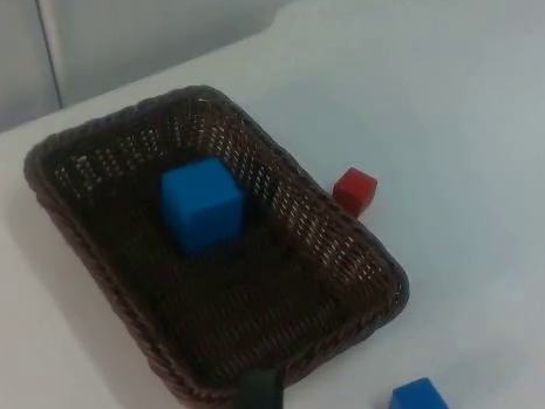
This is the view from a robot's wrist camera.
<question>Which is further off, the surface at x=463, y=308 or the surface at x=532, y=104?
[a] the surface at x=532, y=104
[b] the surface at x=463, y=308</question>
<answer>[a]</answer>
<question>I want to know how far the surface at x=48, y=40 is from the camera.
[a] 70.1 centimetres
[b] 127.6 centimetres
[c] 232.4 centimetres
[d] 423.2 centimetres</question>
<answer>[a]</answer>
<question>quick q: the surface at x=508, y=133 under 40 centimetres from the cam?
[a] Yes
[b] No</question>
<answer>[b]</answer>
<question>What distance separates the surface at x=508, y=133 from the surface at x=54, y=206?
[a] 31.0 centimetres
[b] 13.9 centimetres
[c] 46.2 centimetres
[d] 20.8 centimetres</question>
<answer>[c]</answer>
<question>Give me the depth of the surface at x=336, y=267.
[a] 57.6 centimetres
[b] 26.8 centimetres</question>
<answer>[a]</answer>
<question>Camera-to-surface at x=54, y=206 range?
[a] 34.7 centimetres
[b] 54.8 centimetres</question>
<answer>[b]</answer>
